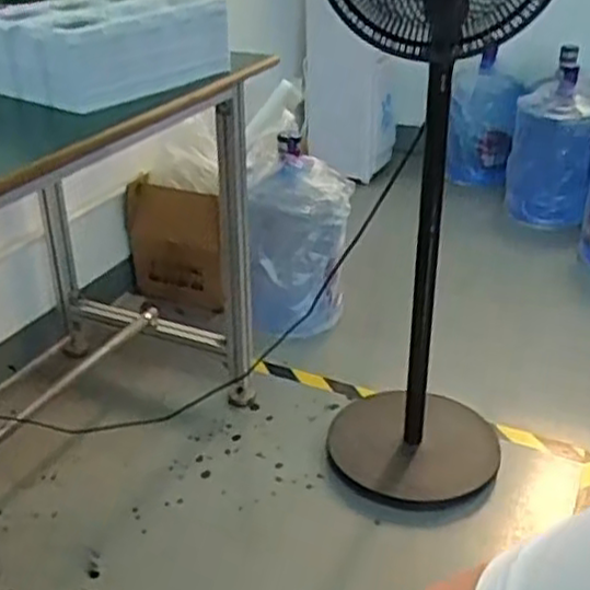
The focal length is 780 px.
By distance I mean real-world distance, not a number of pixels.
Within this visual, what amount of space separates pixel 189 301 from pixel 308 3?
1.166 m

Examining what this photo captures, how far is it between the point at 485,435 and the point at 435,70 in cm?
72.4

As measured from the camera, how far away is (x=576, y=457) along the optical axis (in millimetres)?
1582

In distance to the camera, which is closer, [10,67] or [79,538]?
[10,67]

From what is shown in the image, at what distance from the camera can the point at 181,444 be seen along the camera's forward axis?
1.598 metres

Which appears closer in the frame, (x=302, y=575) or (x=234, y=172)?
(x=302, y=575)

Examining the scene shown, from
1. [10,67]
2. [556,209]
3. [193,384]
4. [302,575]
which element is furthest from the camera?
[556,209]

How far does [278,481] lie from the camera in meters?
1.511

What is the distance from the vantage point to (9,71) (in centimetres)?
115.4

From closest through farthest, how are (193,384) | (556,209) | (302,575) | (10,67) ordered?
(10,67) → (302,575) → (193,384) → (556,209)

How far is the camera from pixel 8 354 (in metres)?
1.822

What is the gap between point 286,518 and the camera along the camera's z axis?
1413 mm

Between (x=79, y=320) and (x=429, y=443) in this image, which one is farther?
(x=79, y=320)

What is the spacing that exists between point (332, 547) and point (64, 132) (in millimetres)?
824

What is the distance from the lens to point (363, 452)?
1.489 m

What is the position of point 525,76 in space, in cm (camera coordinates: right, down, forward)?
(74.0, -70.1, 253.4)

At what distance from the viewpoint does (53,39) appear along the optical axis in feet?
3.558

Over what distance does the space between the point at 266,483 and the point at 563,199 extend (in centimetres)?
133.9

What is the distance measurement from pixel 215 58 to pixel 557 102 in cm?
142.4

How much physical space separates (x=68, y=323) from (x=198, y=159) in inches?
20.27

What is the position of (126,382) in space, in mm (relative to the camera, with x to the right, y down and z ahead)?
(-399, 207, 1831)

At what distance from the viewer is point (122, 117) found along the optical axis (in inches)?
46.44

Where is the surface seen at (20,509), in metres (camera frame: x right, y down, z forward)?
(-0.517, 0.404, 1.445)
